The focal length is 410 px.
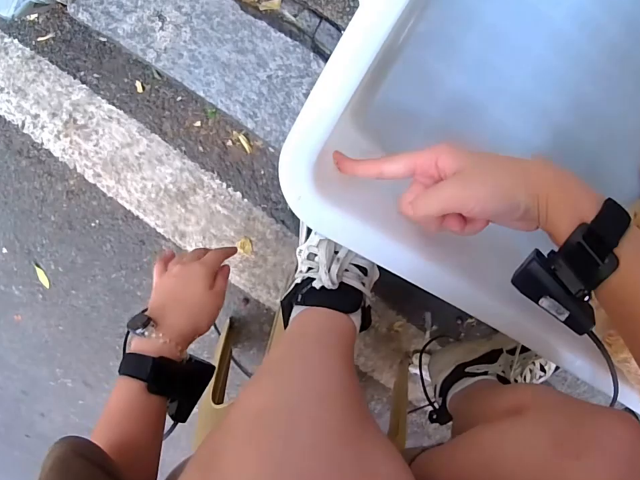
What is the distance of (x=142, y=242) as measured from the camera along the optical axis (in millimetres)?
699

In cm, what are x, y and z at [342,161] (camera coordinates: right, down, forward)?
(1.7, -5.8, 30.2)

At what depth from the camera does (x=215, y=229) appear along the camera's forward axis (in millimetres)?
668

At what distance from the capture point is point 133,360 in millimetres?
333

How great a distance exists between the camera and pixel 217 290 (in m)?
0.42

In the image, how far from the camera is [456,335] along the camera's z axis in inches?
28.58

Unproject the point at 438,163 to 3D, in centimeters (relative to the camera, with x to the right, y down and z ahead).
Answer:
(8.0, -5.3, 26.8)

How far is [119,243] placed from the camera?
0.70 meters

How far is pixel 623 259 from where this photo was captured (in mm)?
199

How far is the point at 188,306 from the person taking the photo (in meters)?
0.38

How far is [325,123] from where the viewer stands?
9.46 inches

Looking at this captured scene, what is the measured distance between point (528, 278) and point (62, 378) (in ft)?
3.79

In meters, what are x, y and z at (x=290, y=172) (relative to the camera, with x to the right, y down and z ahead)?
(-0.018, -0.042, 0.256)

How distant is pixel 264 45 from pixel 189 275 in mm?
247
